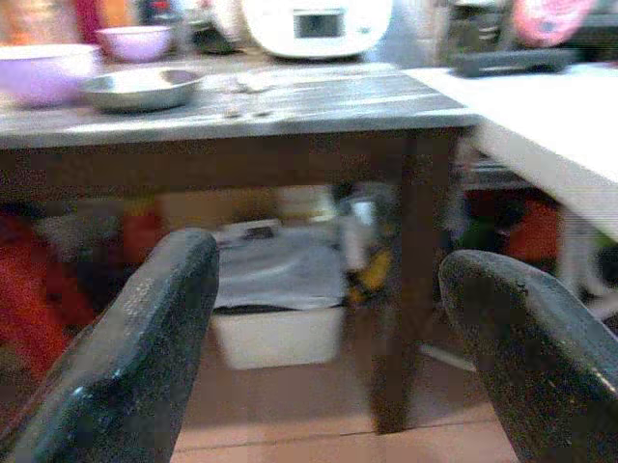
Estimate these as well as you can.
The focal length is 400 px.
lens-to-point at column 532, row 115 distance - 45 centimeters
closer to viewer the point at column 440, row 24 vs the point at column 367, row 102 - the point at column 367, row 102
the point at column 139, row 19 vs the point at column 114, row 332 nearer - the point at column 114, row 332
